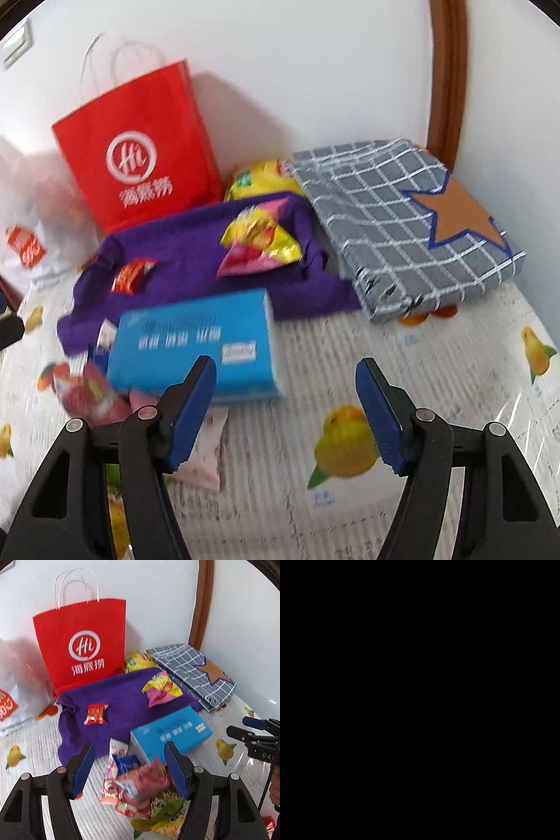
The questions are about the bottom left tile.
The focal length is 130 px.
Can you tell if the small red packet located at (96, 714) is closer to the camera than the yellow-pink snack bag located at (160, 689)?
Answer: Yes.
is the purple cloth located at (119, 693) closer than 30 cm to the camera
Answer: No.
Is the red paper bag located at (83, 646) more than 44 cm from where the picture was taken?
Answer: No.
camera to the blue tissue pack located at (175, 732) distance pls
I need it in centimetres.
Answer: 23.4
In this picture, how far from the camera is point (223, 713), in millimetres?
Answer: 362
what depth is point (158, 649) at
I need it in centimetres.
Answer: 51.7
